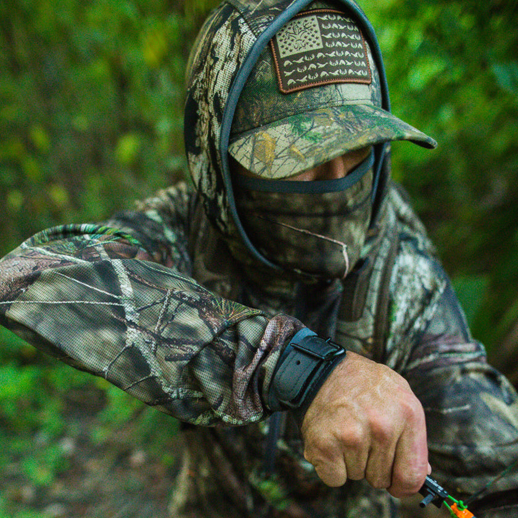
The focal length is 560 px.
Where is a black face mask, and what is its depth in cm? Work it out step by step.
Position in the image: (309, 221)
Opposite edges: (240, 218), (369, 221)
Apparent span = √((369 − 240)² + (221 − 218)²) = 129 px
Physical span ≈ 13.0 cm
Depth = focal length × physical span / apparent span = 560 × 13.0 / 129 = 56.4 cm
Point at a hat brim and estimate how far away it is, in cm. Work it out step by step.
Position in the image: (319, 139)
Opposite edges: (230, 154), (430, 137)
Apparent span = √((430 − 230)² + (154 − 137)²) = 201 px
Physical span ≈ 18.7 cm
Depth = focal length × physical span / apparent span = 560 × 18.7 / 201 = 52.1 cm
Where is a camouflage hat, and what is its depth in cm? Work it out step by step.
Position in the image: (313, 99)
Opposite edges: (239, 162), (369, 47)
Apparent span = √((369 − 239)² + (162 − 47)²) = 174 px
Physical span ≈ 16.6 cm
Depth = focal length × physical span / apparent span = 560 × 16.6 / 174 = 53.4 cm
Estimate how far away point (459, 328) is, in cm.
59.6
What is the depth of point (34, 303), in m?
0.47
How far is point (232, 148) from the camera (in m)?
0.55
